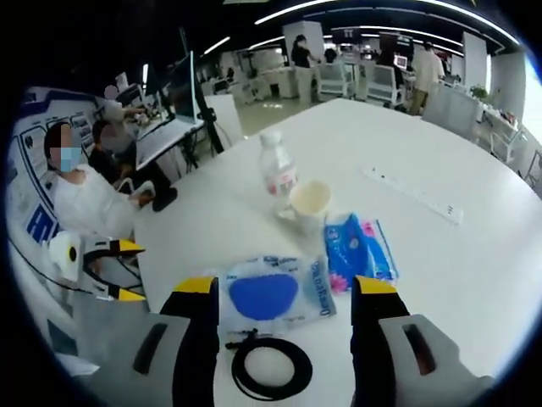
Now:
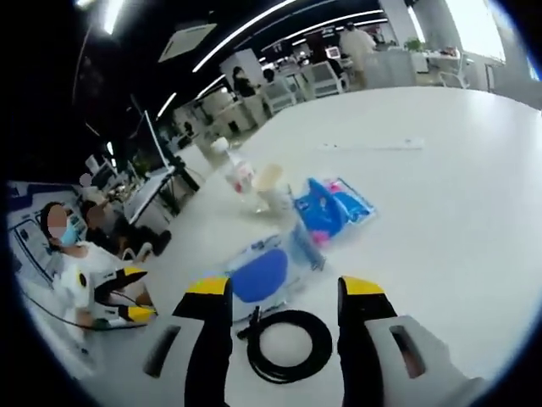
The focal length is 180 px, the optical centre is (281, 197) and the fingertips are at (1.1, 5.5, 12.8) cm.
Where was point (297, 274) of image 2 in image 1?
[304, 311]
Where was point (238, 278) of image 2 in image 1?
[240, 288]
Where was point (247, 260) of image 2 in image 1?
[255, 273]
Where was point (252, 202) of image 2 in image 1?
[279, 203]
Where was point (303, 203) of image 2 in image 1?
[333, 232]
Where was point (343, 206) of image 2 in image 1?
[372, 258]
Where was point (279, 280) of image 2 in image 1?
[283, 308]
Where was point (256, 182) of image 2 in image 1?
[295, 195]
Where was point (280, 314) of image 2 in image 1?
[273, 340]
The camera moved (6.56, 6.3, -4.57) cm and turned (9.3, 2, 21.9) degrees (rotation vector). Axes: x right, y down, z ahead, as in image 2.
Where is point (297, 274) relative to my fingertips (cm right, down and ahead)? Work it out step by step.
Same point in image 1: (304, 311)
Lens distortion: too large to triangulate
Estimated depth ≈ 23.4 cm
Right of the camera ≈ 2.3 cm
Down from the camera ≈ 10.7 cm
Offset = (right, down, depth) − fingertips = (2.3, 10.7, 23.4) − (1.1, 5.5, 12.8) = (1.2, 5.2, 10.6) cm
If I closed now, would that point be between the fingertips? no
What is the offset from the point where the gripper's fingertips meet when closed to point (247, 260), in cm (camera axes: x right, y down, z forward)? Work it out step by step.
Same point in image 1: (255, 273)
Lens distortion: small
Corrected for the turn = (255, 273) rotated by (-9.3, -2, -21.9) degrees = (285, 316)
Disparity in y = 316 − 260 = 56 px
Pixels from centre = 316 − 197 = 119 px
Depth = (focal length × move down − pixels from centre × move ahead) ÷ disparity = (180 × 6.3 − 119 × (-4.57)) ÷ 56 = (1134 − (-543.83)) ÷ 56 = 1677.83 ÷ 56 = 30.0 cm
Right of the camera ≈ -5.9 cm
Down from the camera ≈ 11.2 cm
Offset = (right, down, depth) − fingertips = (-5.9, 11.2, 30.0) − (1.1, 5.5, 12.8) = (-7.0, 5.7, 17.2) cm
If I closed now, would that point be between the fingertips? no
